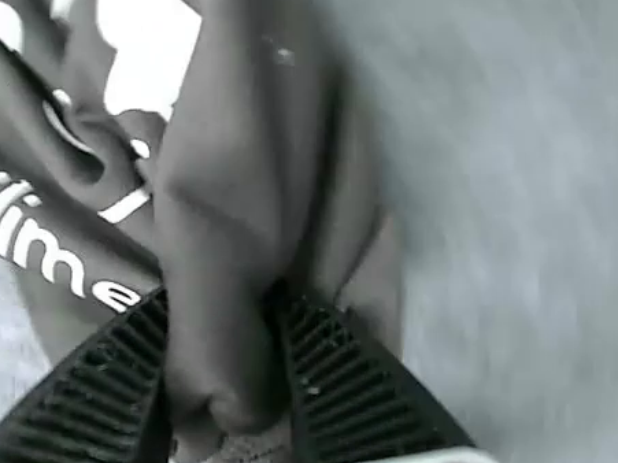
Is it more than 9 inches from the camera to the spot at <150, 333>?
no
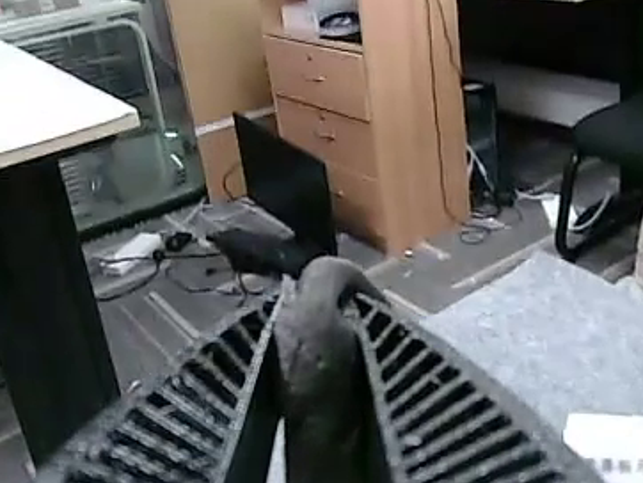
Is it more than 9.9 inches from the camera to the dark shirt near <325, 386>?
no
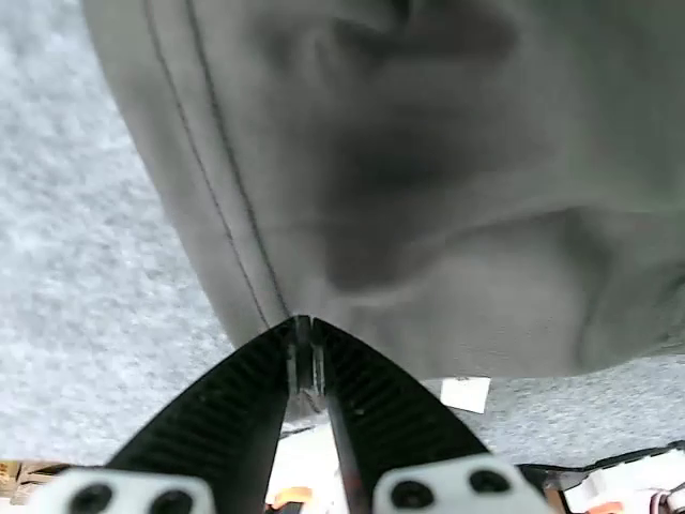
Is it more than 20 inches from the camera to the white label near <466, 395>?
no
